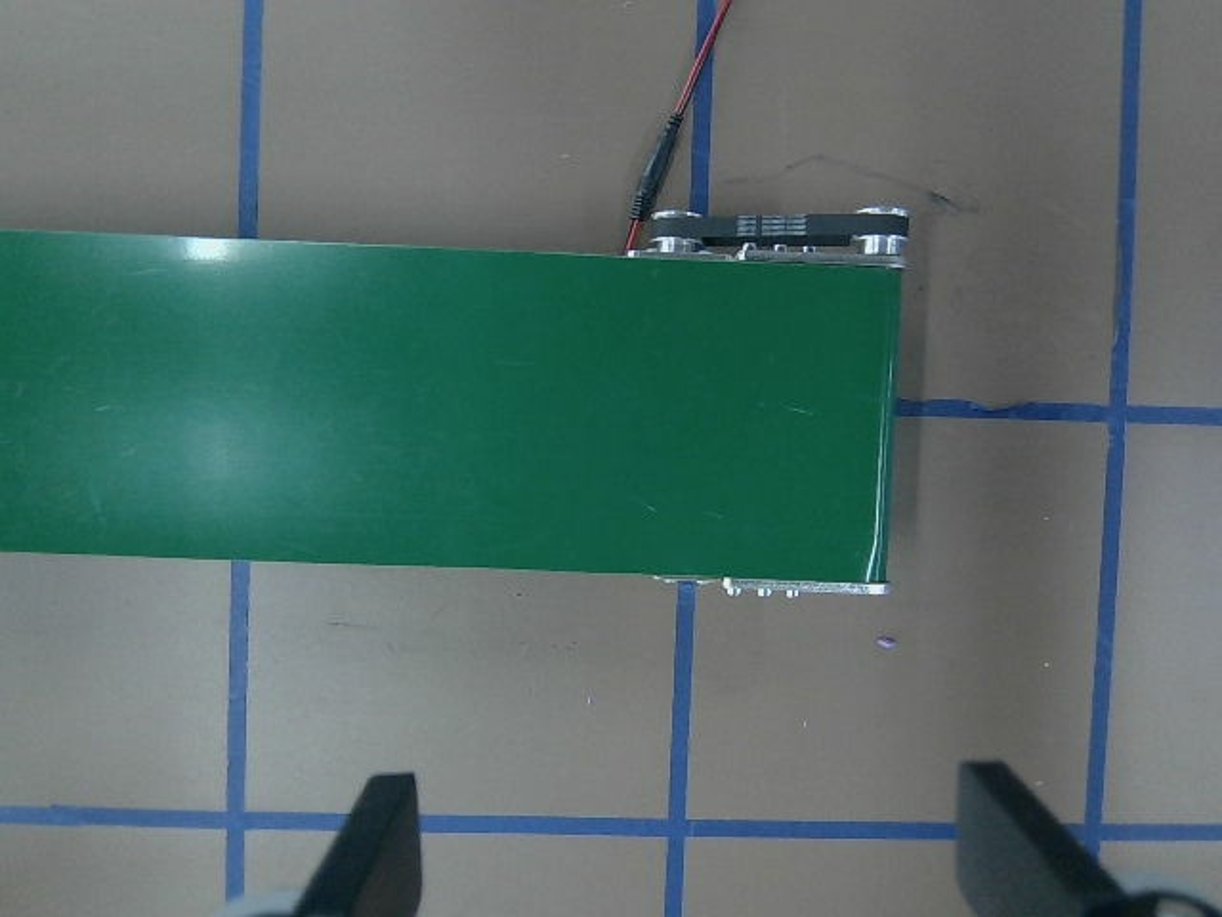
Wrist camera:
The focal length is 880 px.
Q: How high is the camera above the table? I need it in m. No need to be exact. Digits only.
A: 0.49
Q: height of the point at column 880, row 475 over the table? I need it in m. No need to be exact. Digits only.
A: 0.07
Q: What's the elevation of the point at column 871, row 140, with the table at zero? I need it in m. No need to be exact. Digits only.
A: 0.00
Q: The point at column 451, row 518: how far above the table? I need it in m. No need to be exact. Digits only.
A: 0.07
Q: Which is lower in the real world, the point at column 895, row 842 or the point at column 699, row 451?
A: point at column 895, row 842
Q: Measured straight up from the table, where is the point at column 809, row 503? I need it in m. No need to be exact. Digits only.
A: 0.07
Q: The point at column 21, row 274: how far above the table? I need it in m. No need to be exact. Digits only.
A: 0.07
